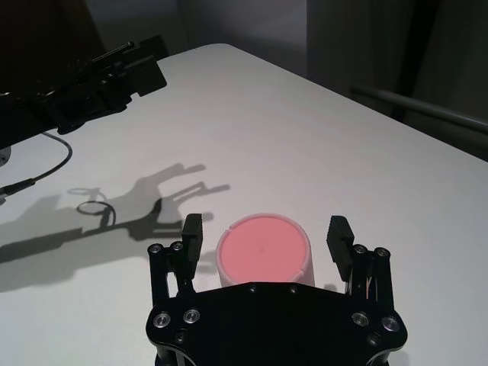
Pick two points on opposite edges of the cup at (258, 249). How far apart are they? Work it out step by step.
Actual size: about 5.2 cm
Opposite edges: (216, 250), (310, 249)
Size in pixels = sqrt((310 - 216)^2 + (250 - 249)^2) = 94 px
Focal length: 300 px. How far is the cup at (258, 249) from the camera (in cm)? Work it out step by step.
Depth = focal length * actual size / size in pixels = 300 * 5.2 / 94 = 16.6 cm
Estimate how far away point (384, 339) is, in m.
0.10
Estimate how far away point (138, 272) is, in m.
0.26
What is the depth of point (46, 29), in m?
0.79
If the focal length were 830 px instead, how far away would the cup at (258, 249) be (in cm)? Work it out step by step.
Depth = focal length * actual size / size in pixels = 830 * 5.2 / 94 = 45.9 cm
